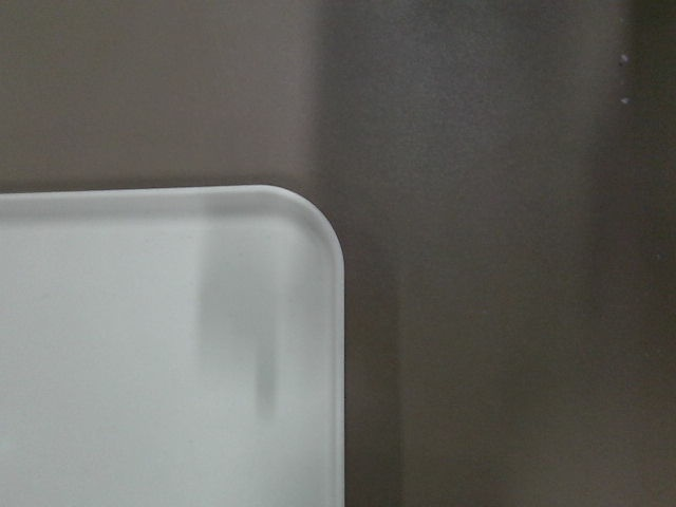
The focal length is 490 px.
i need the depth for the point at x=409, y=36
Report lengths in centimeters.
The point at x=409, y=36 sits 20.6 centimeters from the camera.
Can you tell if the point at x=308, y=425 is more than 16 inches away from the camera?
no
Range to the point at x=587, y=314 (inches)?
Relative to the camera, the point at x=587, y=314 sits at a depth of 7.5 inches.
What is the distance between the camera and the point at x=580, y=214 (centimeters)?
Along the camera's viewing axis, the point at x=580, y=214 is 19.1 centimeters out.
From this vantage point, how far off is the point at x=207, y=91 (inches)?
The distance between the lens and the point at x=207, y=91 is 8.6 inches.
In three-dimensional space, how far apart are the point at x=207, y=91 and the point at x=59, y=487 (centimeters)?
distance from the point at x=207, y=91 to the point at x=59, y=487 is roughly 19.0 centimeters
